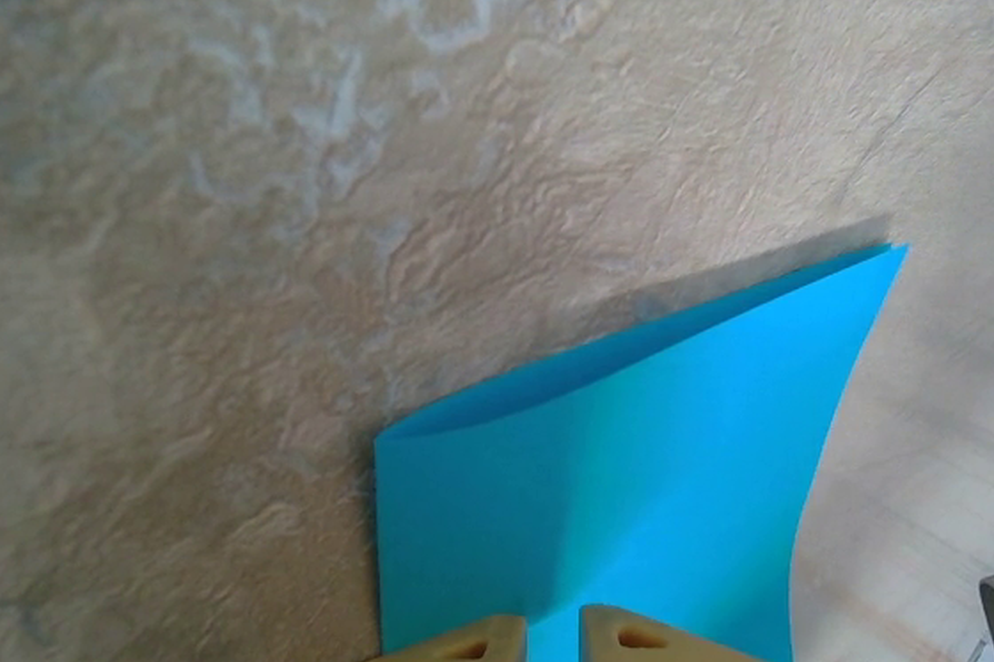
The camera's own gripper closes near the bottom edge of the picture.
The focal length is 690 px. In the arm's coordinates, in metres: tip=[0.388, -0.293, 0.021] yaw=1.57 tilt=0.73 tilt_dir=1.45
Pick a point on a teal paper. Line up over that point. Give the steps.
Teal paper: pixel (631, 469)
Where the gripper would land: (535, 628)
Error right in the image ~ 0.016 m
Error up in the image ~ 0.020 m
Image right, in the arm's axes = (cos(yaw), sin(yaw)) = (cos(1.57), sin(1.57)) = (0.001, 1.000)
Image up, in the arm's axes = (-sin(yaw), cos(yaw)) = (-1.000, 0.001)
Move = error right * image right + error up * image up = 0.016 * (0.001, 1.000) + 0.020 * (-1.000, 0.001) = (-0.020, 0.016) m
Target = tip + move = (0.388, -0.293) + (-0.020, 0.016) = (0.368, -0.277) m
Distance to move = sqrt((-0.020)**2 + 0.016**2) = 0.026 m
Already lined up (within 0.02 m)? 0.026 >= 0.02, so no
